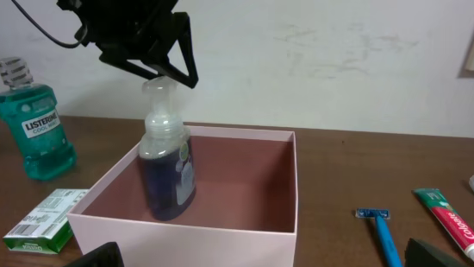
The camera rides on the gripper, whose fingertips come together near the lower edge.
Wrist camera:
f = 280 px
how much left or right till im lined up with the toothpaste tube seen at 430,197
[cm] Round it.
24 cm to the right, roughly.
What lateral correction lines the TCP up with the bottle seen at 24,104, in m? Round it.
Approximately 0.33 m to the left.
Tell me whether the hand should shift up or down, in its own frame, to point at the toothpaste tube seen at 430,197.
It's down.
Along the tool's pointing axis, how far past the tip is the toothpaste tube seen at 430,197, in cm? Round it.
Looks like 26 cm.
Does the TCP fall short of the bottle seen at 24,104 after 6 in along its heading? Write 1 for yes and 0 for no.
1
